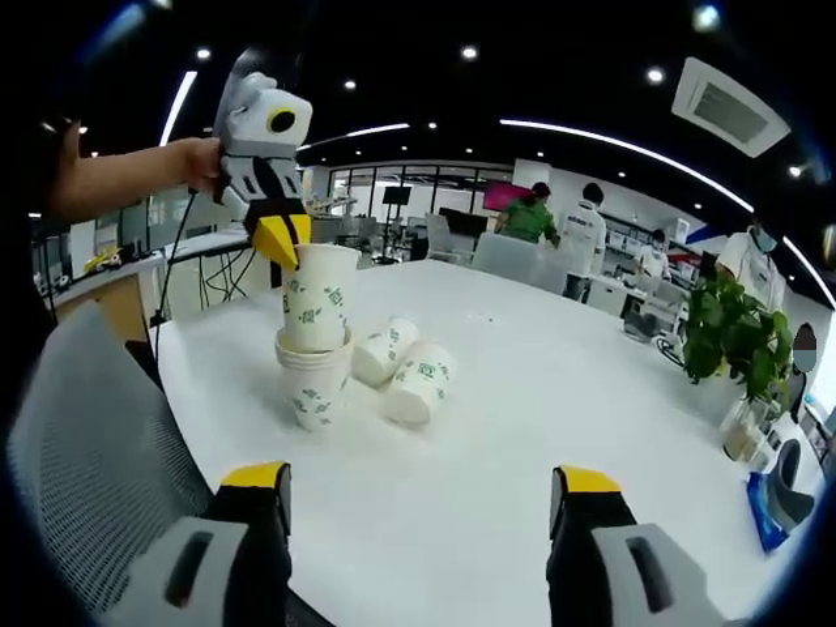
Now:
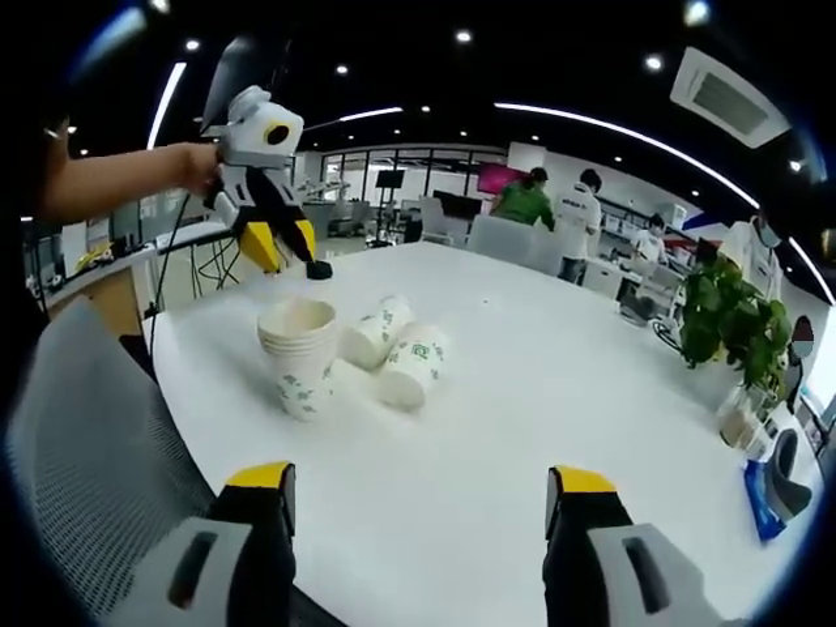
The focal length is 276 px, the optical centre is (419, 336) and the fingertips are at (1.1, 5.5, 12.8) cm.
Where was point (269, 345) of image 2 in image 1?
[284, 357]
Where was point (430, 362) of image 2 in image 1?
[436, 381]
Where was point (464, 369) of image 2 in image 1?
[469, 387]
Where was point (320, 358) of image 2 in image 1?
[330, 374]
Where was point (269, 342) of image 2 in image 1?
[284, 355]
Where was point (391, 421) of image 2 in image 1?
[397, 437]
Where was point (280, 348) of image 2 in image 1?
[292, 361]
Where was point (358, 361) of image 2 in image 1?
[365, 378]
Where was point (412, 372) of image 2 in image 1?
[418, 391]
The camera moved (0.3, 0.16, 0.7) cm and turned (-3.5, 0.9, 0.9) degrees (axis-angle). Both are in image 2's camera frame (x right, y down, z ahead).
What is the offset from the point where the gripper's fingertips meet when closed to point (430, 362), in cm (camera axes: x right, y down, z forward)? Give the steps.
Match in image 1: (436, 381)
Lens distortion: small
Corrected for the turn = (436, 381) rotated by (3.5, -0.9, -0.9) degrees = (432, 364)
Parallax in x = 432 − 430 = 2 px, too small to triangulate
Depth ≈ 28.1 cm
Right of the camera = (x − centre x) × depth / focal length = (430 − 419) × 28.1 / 276 = 1.1 cm
Down from the camera = (y − centre y) × depth / focal length = (362 − 336) × 28.1 / 276 = 2.6 cm
Offset = (right, down, depth) − fingertips = (1.1, 2.6, 28.1) − (1.1, 5.5, 12.8) = (0.0, -2.9, 15.3) cm
Between the fingers? no
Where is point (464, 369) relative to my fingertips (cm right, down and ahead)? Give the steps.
Match in image 1: (469, 387)
Lens distortion: small
Corrected for the turn = (469, 387) rotated by (3.5, -0.9, -0.9) degrees = (465, 369)
Parallax in x = 465 − 464 = 1 px, too small to triangulate
Depth ≈ 37.3 cm
Right of the camera = (x − centre x) × depth / focal length = (464 − 419) × 37.3 / 276 = 6.1 cm
Down from the camera = (y − centre y) × depth / focal length = (369 − 336) × 37.3 / 276 = 4.5 cm
Offset = (right, down, depth) − fingertips = (6.1, 4.5, 37.3) − (1.1, 5.5, 12.8) = (5.0, -1.0, 24.5) cm
Between the fingers? no
